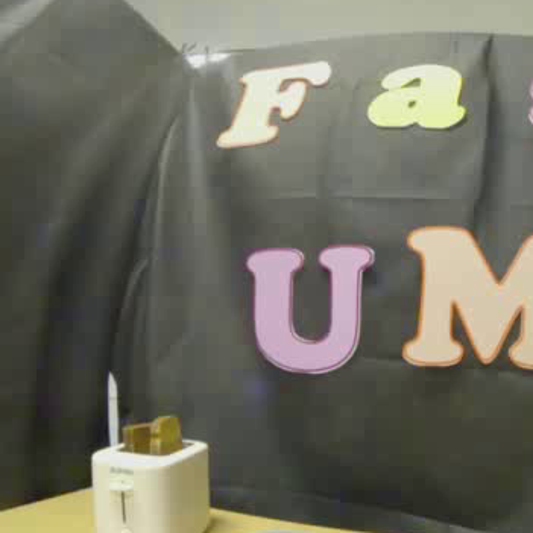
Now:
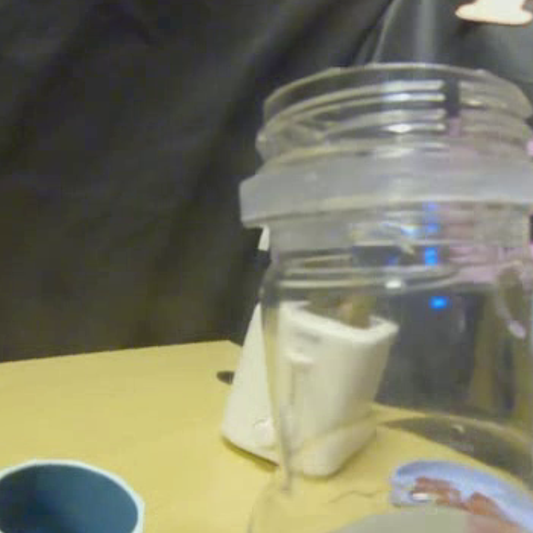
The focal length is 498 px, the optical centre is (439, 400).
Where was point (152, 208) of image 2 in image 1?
[15, 386]
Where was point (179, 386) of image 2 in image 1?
[72, 523]
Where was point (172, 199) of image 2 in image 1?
[27, 375]
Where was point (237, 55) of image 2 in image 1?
[42, 239]
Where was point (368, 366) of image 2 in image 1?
moved
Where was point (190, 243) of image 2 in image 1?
[52, 407]
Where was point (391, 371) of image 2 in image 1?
moved
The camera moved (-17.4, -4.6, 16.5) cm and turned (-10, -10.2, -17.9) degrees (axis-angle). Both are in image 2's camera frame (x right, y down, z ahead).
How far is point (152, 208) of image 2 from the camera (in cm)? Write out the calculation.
In image 1: (15, 386)
Lens distortion: too large to triangulate
Depth ≈ 65.6 cm
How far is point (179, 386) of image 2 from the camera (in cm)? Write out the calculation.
In image 1: (72, 523)
Lens distortion: too large to triangulate
Depth ≈ 61.3 cm
